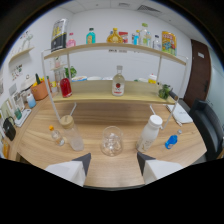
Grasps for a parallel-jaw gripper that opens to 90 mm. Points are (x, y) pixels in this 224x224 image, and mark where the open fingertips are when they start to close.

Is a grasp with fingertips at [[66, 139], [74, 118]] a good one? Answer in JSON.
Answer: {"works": true}

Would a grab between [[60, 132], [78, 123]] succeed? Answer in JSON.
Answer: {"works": true}

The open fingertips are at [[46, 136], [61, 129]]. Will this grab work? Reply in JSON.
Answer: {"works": true}

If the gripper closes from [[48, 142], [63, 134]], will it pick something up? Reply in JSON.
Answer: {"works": false, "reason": "misses"}

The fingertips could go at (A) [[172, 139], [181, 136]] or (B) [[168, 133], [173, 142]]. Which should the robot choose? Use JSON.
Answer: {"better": "A", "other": "misses"}

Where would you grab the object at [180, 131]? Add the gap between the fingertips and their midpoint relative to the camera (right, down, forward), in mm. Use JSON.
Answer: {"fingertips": [[172, 132], [179, 139]], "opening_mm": 43, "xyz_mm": [249, 91, 260]}

